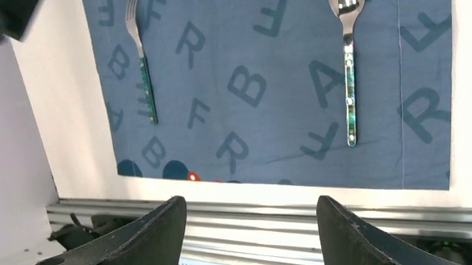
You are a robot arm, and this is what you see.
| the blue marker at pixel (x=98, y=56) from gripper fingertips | blue marker not found |
| end effector tip to the aluminium rail at pixel (x=282, y=217) distance | 35cm |
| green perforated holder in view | no |
